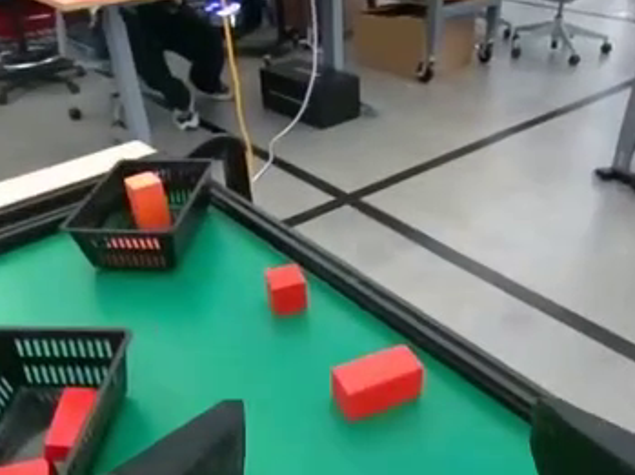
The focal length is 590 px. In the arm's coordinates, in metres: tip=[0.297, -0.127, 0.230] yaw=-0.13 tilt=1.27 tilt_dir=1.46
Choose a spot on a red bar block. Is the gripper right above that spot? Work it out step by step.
Red bar block: pixel (286, 284)
Spot straight below the gripper: below the picture
Gap right in the picture: about -0.062 m
Gap up in the picture: about 0.342 m
Picture right, in the arm's axes = (cos(yaw), sin(yaw)) = (cos(-0.13), sin(-0.13)) = (0.992, -0.130)
Picture up, in the arm's axes = (-sin(yaw), cos(yaw)) = (0.130, 0.992)
Move = gap right * picture right + gap up * picture up = -0.062 * (0.992, -0.130) + 0.342 * (0.130, 0.992) = (-0.017, 0.347) m
New position = tip + move = (0.297, -0.127) + (-0.017, 0.347) = (0.280, 0.220) m
Length of the move = sqrt((-0.017)^2 + 0.347^2) = 0.347 m
Lined up (within 0.02 m)? 0.347 >= 0.02, so no
